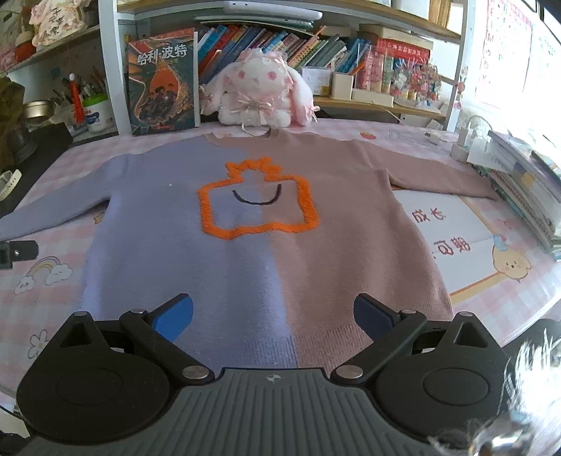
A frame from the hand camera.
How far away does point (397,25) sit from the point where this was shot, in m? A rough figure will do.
About 0.49 meters.
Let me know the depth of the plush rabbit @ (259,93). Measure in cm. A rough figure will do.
About 48 centimeters.
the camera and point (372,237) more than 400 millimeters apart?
No.
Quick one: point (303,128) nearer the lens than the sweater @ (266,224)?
No.
